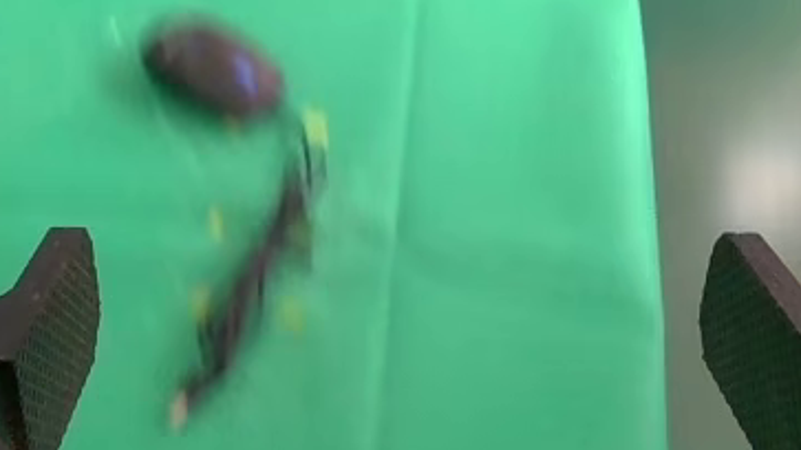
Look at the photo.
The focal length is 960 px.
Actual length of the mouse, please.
Estimated 4.0 inches.
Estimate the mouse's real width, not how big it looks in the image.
Around 2.2 inches across.
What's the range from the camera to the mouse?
Approximately 24.7 inches.
